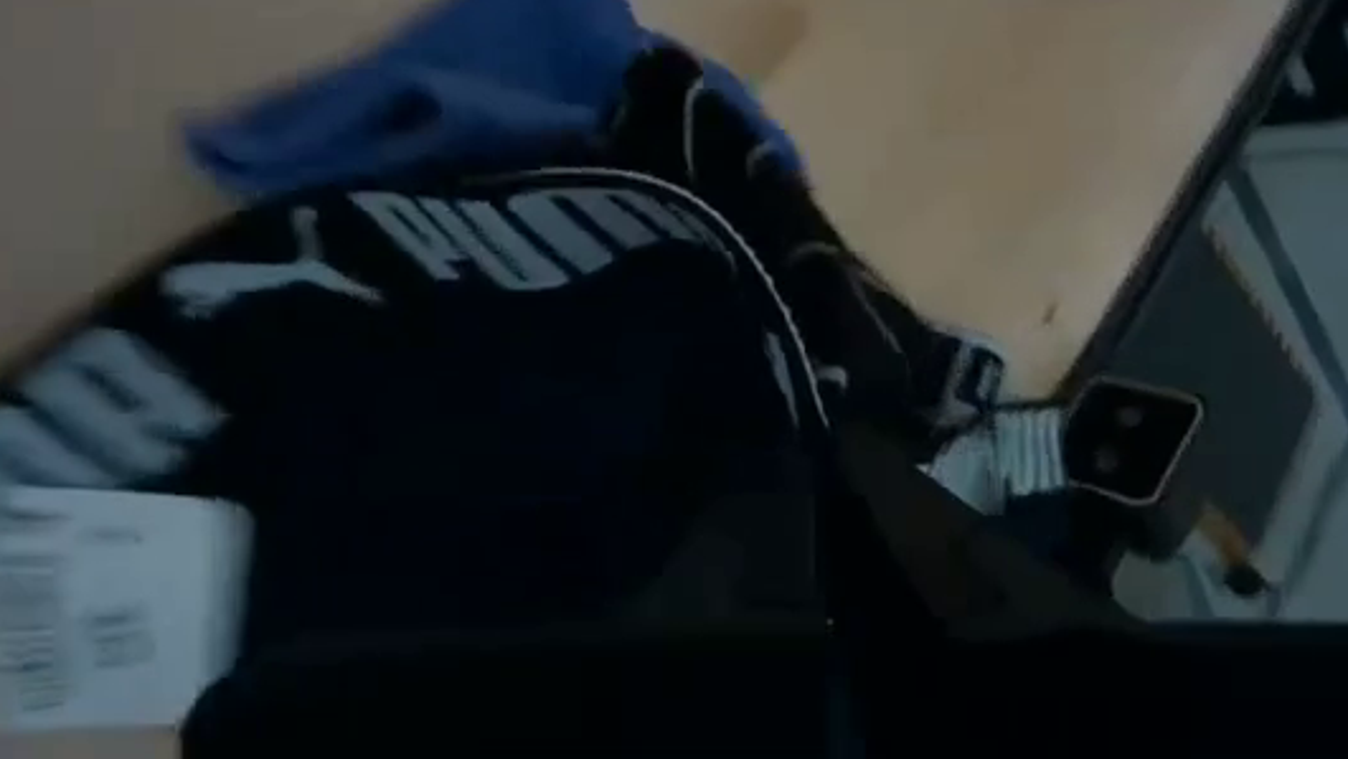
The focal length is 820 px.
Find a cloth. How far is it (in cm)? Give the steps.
Location: (486, 85)
Edge pixels: (280, 192), (628, 3)
Size in the image = √((628 − 280)² + (192 − 3)²) = 396 px
True size ≈ 8.9 cm
Depth = focal length × true size ÷ size in the image = 820 × 8.9 ÷ 396 = 18.4 cm
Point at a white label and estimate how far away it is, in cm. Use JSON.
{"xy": [102, 577], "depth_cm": 15.4}
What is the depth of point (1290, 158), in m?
1.916
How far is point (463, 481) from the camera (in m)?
0.176
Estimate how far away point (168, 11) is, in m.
0.157
